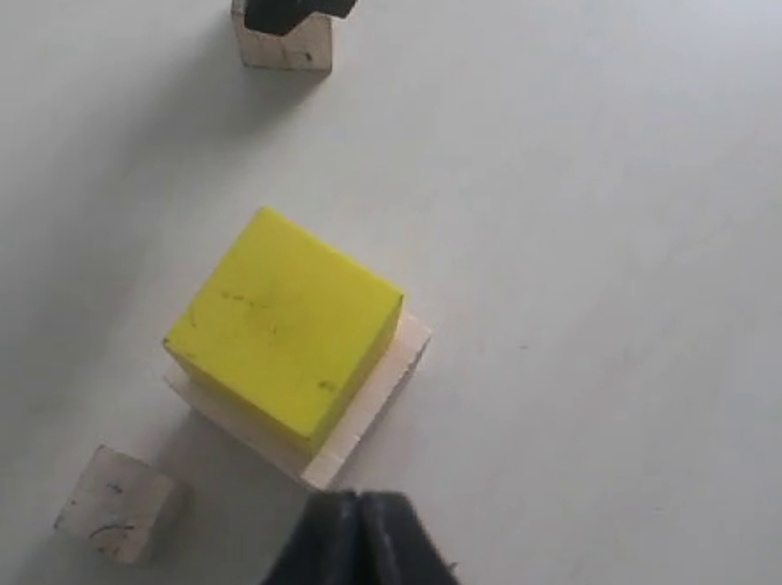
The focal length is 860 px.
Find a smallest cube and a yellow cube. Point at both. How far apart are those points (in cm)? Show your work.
Smallest cube: pixel (120, 506), depth: about 37.0 cm
Yellow cube: pixel (287, 329), depth: about 28.7 cm
Offset in the image plane: about 10.9 cm
Depth offset = 37.0 - 28.7 = 8.3 cm
Distance = sqrt(offset in the image plane^2 + depth offset^2) = sqrt(10.9^2 + 8.3^2) = 13.7 cm
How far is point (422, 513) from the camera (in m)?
0.411
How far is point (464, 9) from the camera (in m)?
0.479
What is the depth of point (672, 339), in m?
0.435
